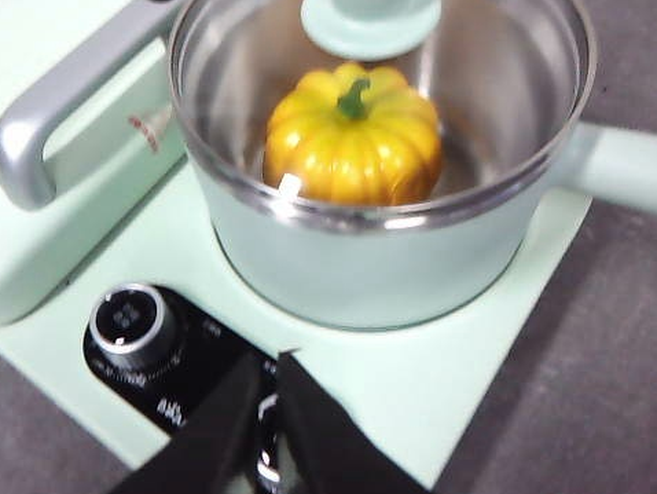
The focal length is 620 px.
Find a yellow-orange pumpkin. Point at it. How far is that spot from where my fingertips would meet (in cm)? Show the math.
Where the fingertips would meet: pixel (270, 375), depth ~ 12.3 cm
Yellow-orange pumpkin: pixel (353, 136), depth ~ 26.4 cm
Ahead = object depth - fingertip depth = 26.4 - 12.3 = 14.1 cm
Right of the fingertips ~ 3.7 cm
Down from the fingertips ~ -6.8 cm
Straight-line distance = sqrt(ahead**2 + right**2 + down**2) = sqrt(14.1**2 + 3.7**2 + (-6.8)**2) = 16.1 cm
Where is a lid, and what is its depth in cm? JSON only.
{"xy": [371, 2], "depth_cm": 20.5}
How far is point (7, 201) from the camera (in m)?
0.286
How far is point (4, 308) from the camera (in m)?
0.280
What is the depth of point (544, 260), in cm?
27.9
